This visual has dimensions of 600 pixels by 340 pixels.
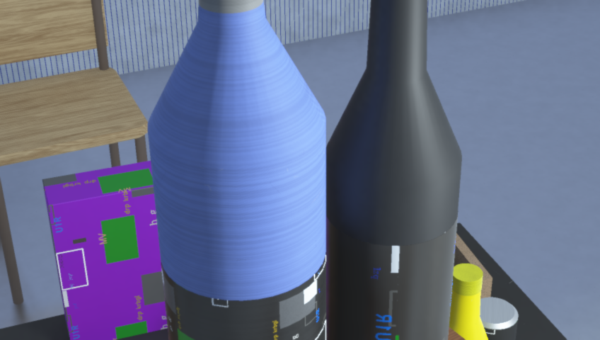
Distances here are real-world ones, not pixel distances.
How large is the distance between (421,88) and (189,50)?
12.9 cm

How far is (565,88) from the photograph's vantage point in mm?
3857

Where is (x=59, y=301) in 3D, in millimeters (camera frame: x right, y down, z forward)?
(-653, 357, 2794)

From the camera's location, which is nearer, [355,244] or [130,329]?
[355,244]

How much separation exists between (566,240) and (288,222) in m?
2.640

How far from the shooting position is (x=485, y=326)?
3.548 feet

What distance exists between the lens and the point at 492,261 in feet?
4.600

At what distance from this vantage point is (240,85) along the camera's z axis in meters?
0.468

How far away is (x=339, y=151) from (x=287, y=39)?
372.1cm

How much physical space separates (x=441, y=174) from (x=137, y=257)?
0.735 metres

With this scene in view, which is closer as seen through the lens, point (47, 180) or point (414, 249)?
point (414, 249)

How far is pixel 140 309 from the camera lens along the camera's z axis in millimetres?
1260

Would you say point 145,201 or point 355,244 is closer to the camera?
point 355,244

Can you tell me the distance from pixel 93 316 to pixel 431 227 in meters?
0.772

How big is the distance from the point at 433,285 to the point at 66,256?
0.701m

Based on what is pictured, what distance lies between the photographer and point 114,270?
122.0cm

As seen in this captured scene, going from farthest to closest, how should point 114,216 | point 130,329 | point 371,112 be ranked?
point 130,329
point 114,216
point 371,112

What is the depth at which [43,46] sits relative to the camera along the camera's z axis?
9.452 ft

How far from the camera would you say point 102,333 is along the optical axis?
4.133 ft

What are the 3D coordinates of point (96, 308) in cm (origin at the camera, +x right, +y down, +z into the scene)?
(-24.5, 16.7, 123.8)

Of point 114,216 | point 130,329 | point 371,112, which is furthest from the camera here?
point 130,329

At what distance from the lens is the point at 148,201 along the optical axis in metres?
1.189

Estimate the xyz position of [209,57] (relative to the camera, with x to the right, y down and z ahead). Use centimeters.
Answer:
(-4.1, -5.1, 46.9)
